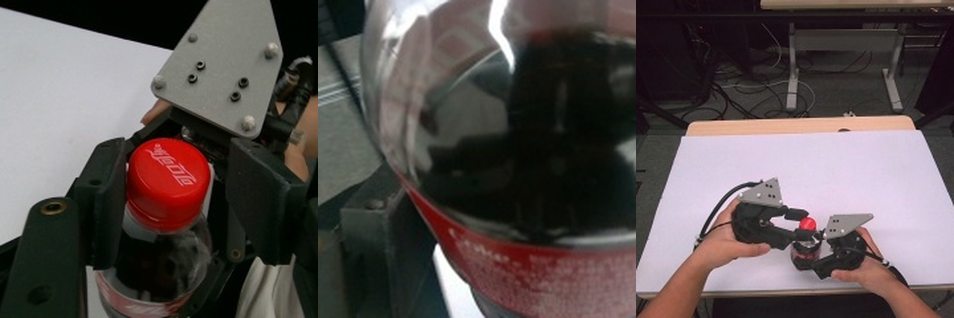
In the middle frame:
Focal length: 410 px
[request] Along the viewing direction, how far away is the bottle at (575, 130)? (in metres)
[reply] 0.057 m
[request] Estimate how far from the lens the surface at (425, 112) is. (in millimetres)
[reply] 63 mm
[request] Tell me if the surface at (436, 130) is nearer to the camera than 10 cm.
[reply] yes
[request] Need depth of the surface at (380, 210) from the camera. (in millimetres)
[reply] 74 mm
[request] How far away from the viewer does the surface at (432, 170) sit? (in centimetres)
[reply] 6.2 cm
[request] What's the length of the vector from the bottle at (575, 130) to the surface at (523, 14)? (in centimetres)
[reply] 1.9 cm
